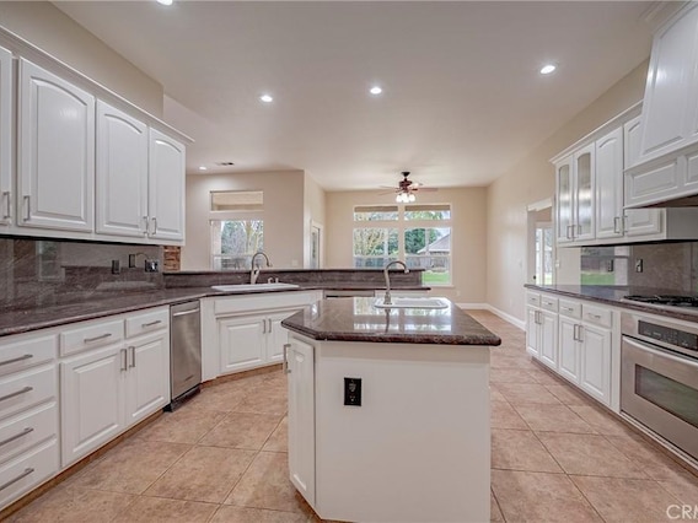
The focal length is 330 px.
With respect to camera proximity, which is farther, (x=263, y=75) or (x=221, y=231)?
(x=221, y=231)

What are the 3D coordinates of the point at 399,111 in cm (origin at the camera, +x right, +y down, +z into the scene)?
(60, -175, 386)

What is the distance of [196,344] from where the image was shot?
9.76 ft

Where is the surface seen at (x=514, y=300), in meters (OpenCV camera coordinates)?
(3.04, 0.71, 6.06)

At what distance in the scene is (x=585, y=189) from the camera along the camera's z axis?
3180 mm

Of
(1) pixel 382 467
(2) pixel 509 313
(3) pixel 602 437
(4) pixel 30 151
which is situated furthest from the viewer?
(2) pixel 509 313

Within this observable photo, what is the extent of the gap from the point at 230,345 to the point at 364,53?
291 cm

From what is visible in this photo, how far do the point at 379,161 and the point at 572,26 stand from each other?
3.63 meters

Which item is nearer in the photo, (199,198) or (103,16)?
(103,16)

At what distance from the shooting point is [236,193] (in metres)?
7.06

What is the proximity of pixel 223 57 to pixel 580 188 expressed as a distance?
11.6 feet

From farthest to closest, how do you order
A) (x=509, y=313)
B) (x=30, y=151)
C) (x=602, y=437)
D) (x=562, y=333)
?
(x=509, y=313), (x=562, y=333), (x=602, y=437), (x=30, y=151)

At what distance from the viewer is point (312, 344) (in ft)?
4.95

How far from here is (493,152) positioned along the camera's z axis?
5383 mm

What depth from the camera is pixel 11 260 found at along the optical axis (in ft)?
6.73

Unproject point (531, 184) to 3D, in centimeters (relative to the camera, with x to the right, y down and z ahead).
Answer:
(291, -122, 526)

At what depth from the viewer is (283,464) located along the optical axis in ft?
6.42

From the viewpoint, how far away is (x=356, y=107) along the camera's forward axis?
3.78 m

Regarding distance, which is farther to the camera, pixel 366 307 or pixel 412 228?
pixel 412 228

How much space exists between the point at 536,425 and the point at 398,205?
6480 mm

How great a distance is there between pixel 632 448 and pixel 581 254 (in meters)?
2.32

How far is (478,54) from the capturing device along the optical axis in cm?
276

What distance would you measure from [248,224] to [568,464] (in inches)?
244
